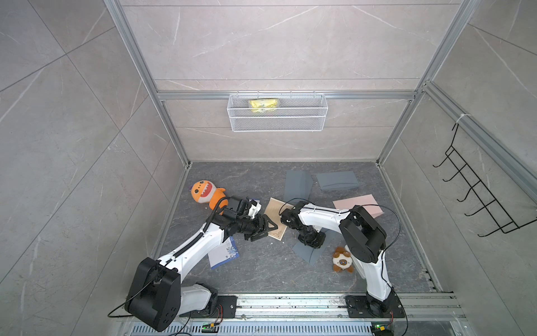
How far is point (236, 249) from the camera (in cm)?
88.8
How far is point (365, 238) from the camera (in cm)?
52.6
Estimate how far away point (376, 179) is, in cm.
115.1
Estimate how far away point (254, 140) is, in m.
1.159
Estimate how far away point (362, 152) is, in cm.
123.5
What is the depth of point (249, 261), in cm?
86.2
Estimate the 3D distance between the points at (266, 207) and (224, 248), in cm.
27.6
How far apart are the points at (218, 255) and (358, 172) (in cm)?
87.1
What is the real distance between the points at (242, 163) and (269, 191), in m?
0.269
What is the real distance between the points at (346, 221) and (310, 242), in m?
0.311
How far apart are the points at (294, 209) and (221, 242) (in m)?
0.265
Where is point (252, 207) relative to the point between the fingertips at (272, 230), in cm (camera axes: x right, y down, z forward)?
-7.8, -9.5, -1.1
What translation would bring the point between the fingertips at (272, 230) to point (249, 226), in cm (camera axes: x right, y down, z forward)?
-8.1, -3.6, -8.9
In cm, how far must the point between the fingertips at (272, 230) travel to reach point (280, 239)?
13.7
